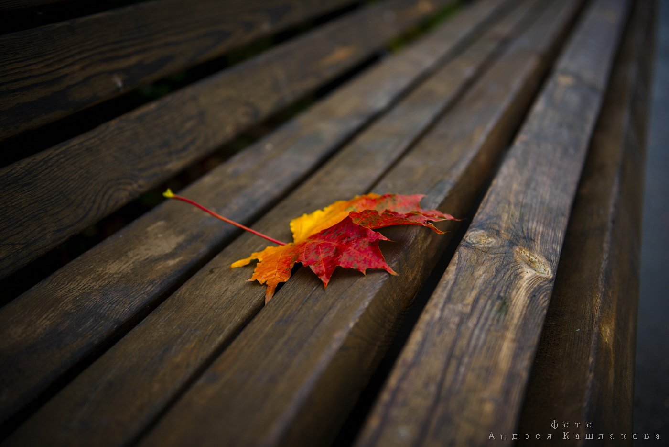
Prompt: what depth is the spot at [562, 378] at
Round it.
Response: 20cm

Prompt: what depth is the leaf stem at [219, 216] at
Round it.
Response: 29cm

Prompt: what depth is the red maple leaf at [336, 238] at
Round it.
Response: 23cm

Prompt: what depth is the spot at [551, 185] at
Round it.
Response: 29cm

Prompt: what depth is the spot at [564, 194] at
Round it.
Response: 28cm

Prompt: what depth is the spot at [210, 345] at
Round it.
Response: 21cm

